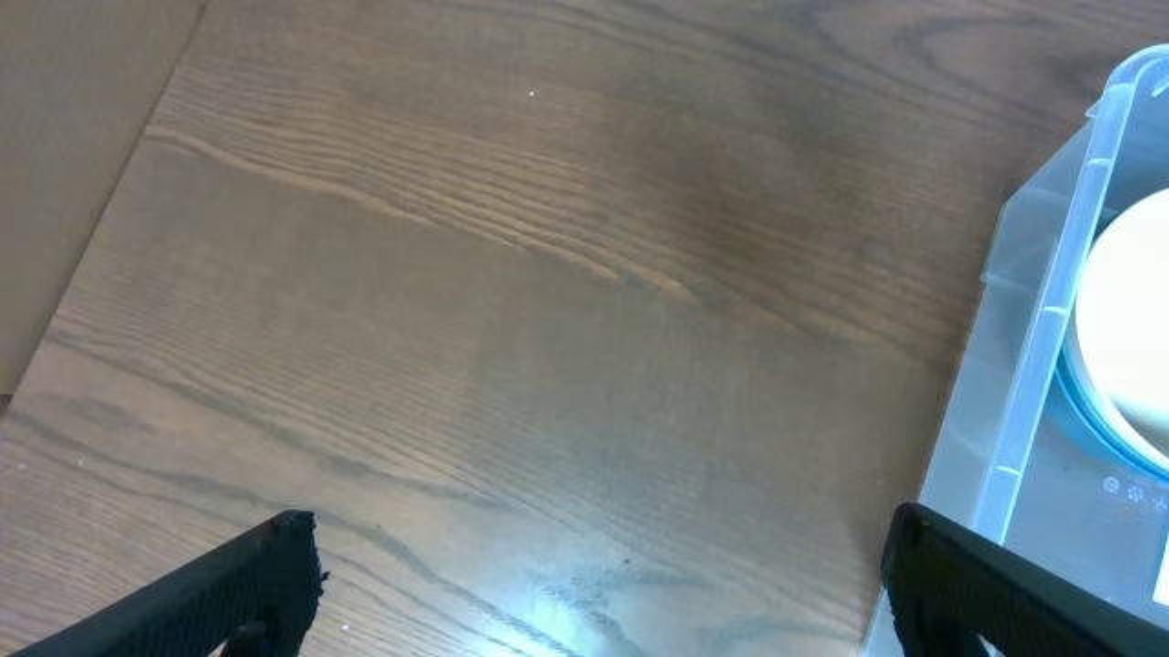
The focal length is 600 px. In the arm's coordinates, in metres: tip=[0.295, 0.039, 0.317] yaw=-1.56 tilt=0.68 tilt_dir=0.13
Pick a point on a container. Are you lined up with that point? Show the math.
Container: at (1036, 493)
Going straight down, the gripper lands at: (630, 479)
Error right in the image: about 0.263 m
Error up in the image: about -0.008 m
Image right, in the arm's axes = (cos(yaw), sin(yaw)) = (cos(-1.56), sin(-1.56)) = (0.011, -1.000)
Image up, in the arm's axes = (-sin(yaw), cos(yaw)) = (1.000, 0.011)
Move = error right * image right + error up * image up = 0.263 * (0.011, -1.000) + (-0.008) * (1.000, 0.011) = (-0.005, -0.263) m
New position = tip + move = (0.295, 0.039) + (-0.005, -0.263) = (0.290, -0.224) m
Distance to move = sqrt((-0.005)^2 + (-0.263)^2) = 0.263 m
Lined up (within 0.02 m)? 0.263 >= 0.02, so no
